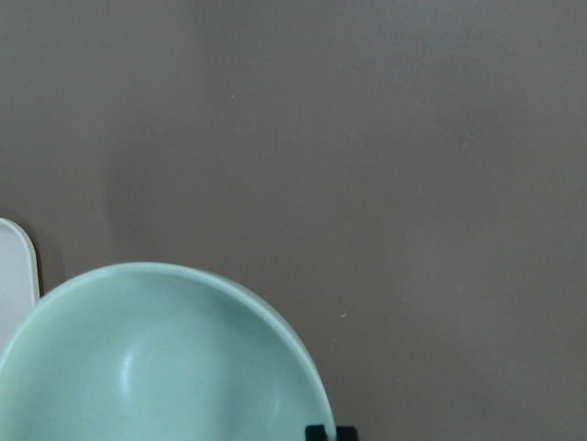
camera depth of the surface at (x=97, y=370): 19.9 cm
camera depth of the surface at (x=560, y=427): 27.2 cm
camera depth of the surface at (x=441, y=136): 27.6 cm
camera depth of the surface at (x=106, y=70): 31.8 cm
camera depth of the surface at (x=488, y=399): 28.0 cm
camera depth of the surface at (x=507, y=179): 27.0 cm
